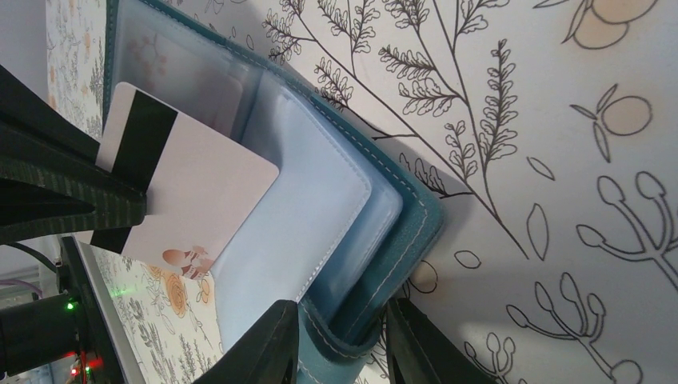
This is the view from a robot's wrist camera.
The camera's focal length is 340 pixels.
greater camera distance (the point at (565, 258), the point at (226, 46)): the point at (226, 46)
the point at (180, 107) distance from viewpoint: 5.2 inches
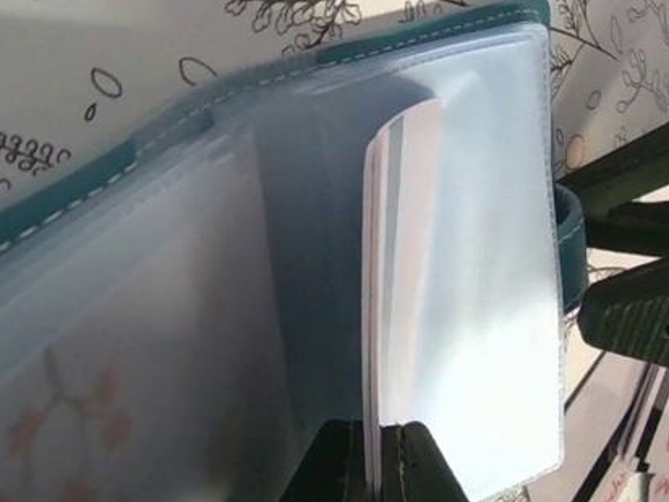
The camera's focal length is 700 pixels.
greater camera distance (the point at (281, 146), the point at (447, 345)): the point at (447, 345)
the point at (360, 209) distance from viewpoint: 4.4 inches
